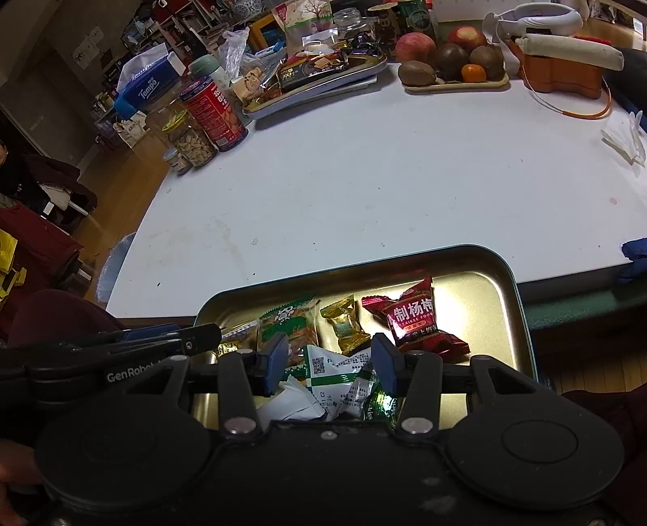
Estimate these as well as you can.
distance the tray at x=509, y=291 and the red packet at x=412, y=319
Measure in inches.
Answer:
3.3 inches
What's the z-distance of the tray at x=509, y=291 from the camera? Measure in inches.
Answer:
8.2 inches
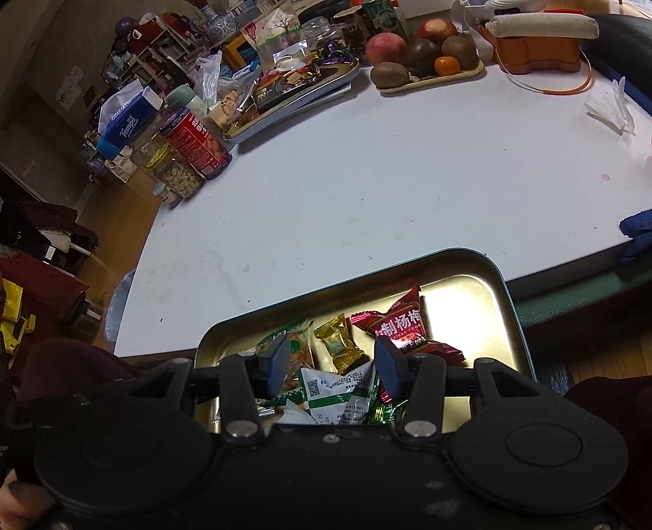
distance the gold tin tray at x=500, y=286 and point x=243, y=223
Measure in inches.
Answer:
14.3 inches
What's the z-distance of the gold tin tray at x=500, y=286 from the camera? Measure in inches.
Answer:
7.9 inches
